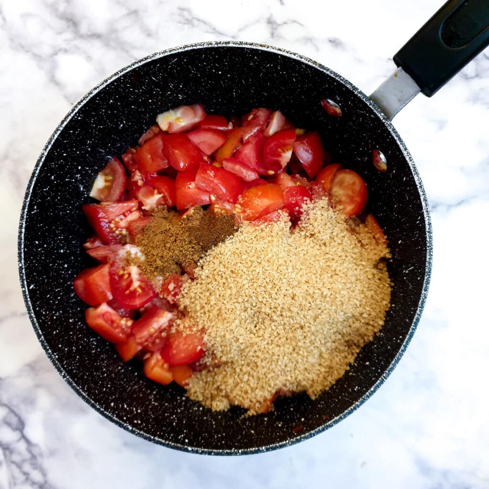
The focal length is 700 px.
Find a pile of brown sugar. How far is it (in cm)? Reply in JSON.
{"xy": [285, 308], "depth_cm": 36.3}
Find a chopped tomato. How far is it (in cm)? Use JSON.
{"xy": [111, 218], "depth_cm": 38.3}
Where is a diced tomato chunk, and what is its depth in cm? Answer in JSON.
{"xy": [261, 201], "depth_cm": 37.5}
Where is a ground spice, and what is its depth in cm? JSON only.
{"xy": [180, 239], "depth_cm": 36.9}
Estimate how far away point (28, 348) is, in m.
0.402
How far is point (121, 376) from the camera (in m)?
0.385
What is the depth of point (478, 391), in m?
0.400
